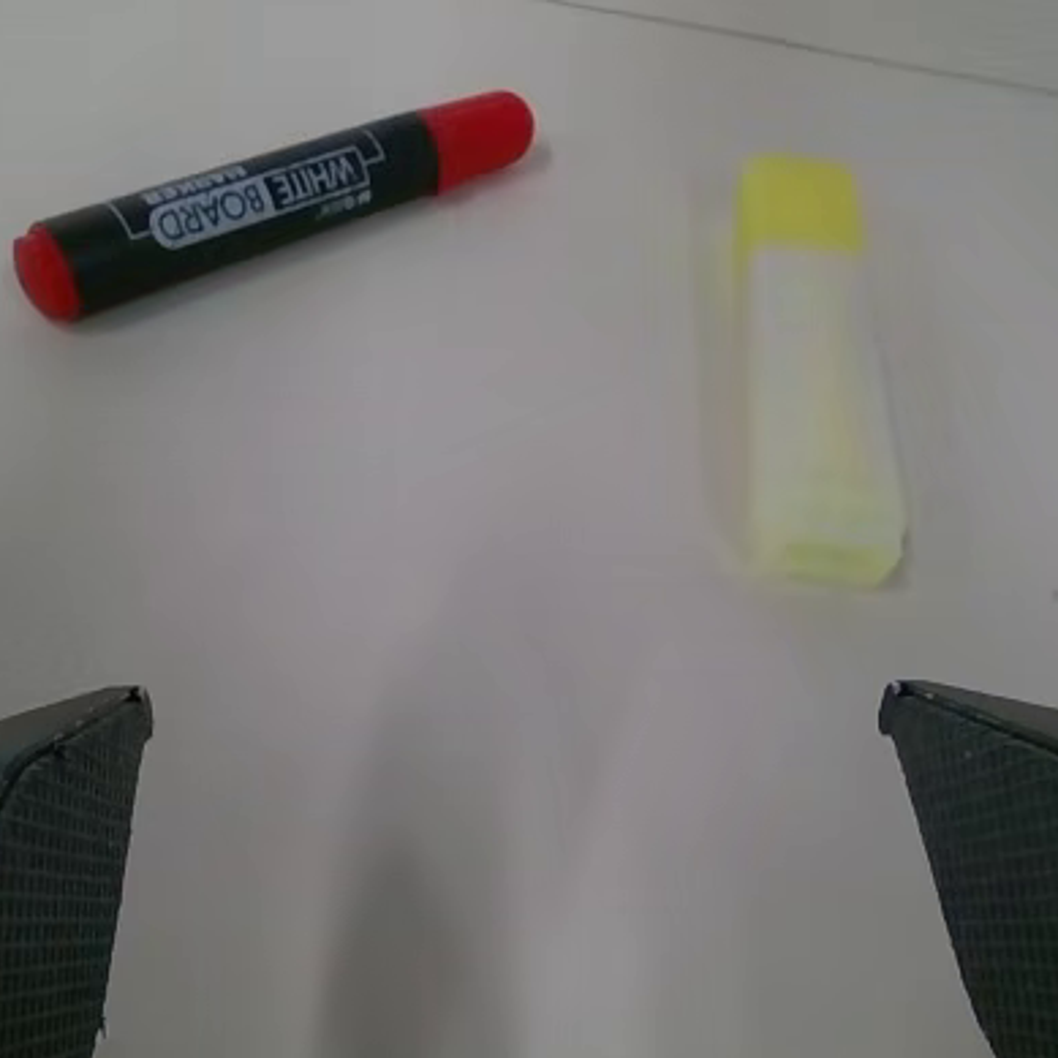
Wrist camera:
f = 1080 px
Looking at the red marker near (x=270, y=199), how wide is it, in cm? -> 1.8 cm
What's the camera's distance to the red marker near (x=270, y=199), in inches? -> 8.4 in
